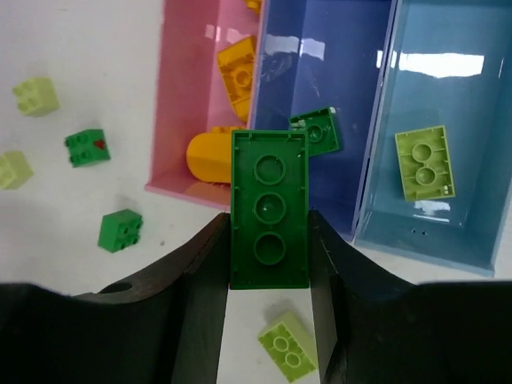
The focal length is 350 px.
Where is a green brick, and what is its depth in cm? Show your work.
Position in the image: (424, 158)
Edge pixels: (419, 129), (430, 198)
Size in pixels = sqrt((430 - 419)^2 + (198 - 129)^2) = 70 px
True size: about 4.7 cm
Distance = focal length * true size / size in pixels = 350 * 4.7 / 70 = 23.5 cm
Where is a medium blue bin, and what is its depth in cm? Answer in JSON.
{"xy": [475, 19], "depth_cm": 23.0}
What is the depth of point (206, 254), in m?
0.097
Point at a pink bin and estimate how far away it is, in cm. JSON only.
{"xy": [207, 18], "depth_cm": 27.4}
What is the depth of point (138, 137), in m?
0.335
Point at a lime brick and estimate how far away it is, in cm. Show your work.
Position in the image: (35, 95)
Edge pixels: (29, 78), (41, 115)
Size in pixels = sqrt((41 - 29)^2 + (115 - 78)^2) = 39 px
True size: about 3.7 cm
Distance = focal length * true size / size in pixels = 350 * 3.7 / 39 = 33.2 cm
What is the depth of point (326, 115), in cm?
25.2
